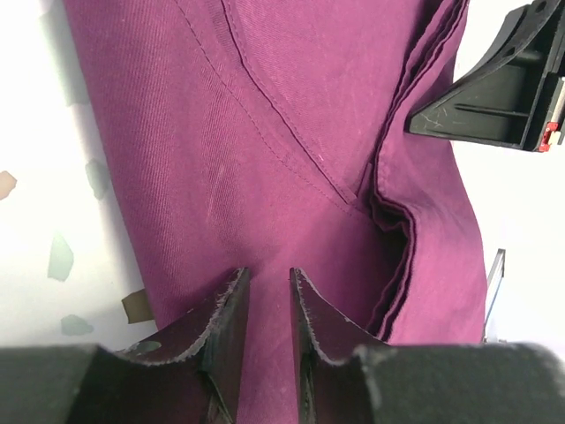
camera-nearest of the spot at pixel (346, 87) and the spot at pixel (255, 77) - The spot at pixel (255, 77)
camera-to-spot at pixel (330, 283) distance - 196 millimetres
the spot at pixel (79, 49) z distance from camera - 87 millimetres
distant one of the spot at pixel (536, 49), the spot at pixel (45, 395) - The spot at pixel (536, 49)
